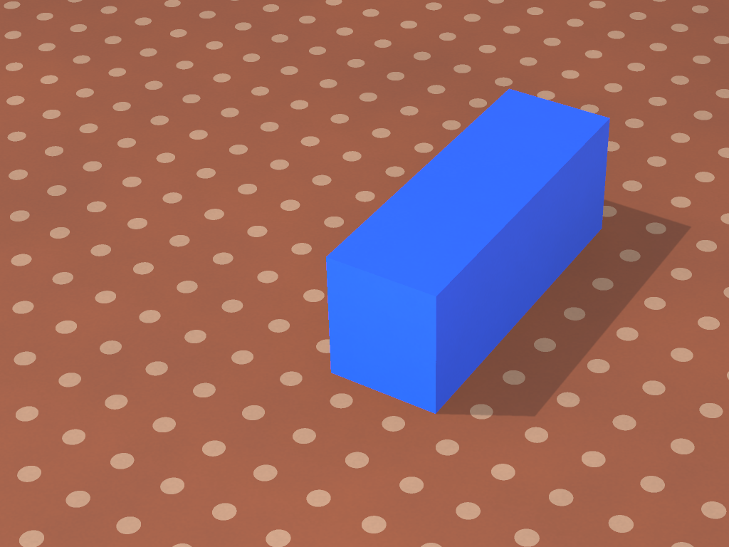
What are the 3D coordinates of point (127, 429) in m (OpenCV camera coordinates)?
(-0.058, 0.038, 0.419)

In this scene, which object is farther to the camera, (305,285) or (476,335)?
(305,285)

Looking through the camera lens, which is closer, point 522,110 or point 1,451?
point 1,451

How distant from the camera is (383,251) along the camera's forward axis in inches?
16.31

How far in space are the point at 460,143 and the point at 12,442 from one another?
13.8 centimetres

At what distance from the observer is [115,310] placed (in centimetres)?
45.7

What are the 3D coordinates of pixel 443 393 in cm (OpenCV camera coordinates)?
(1.9, 2.9, 42.1)

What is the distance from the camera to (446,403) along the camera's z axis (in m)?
0.424

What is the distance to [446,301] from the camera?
1.330 ft

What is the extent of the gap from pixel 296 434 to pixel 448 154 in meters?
0.085

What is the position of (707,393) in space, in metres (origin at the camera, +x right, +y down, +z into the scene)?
(0.084, 0.030, 0.425)

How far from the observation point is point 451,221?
0.424 m

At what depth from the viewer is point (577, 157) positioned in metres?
0.450

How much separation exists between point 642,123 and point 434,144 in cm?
6.4

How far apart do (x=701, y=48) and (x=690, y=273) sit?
0.125 meters

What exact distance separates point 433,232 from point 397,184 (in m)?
0.084

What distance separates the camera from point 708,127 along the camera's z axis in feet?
1.718

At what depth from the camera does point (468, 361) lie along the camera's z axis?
1.405 ft

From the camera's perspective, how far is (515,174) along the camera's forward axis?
0.440 metres

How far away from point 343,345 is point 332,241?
0.060 meters
